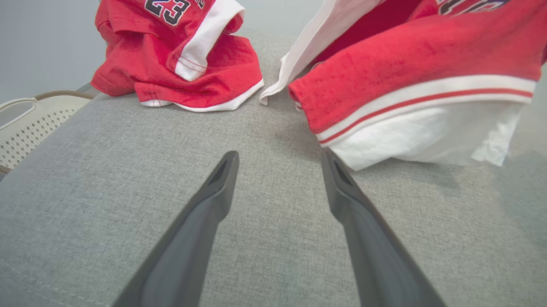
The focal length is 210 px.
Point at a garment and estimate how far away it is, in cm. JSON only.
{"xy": [179, 60], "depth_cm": 18.9}
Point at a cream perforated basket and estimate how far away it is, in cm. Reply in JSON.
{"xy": [46, 110], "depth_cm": 48.6}
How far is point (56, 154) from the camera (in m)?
0.165
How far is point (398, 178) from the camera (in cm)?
18.7
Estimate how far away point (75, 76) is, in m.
0.590
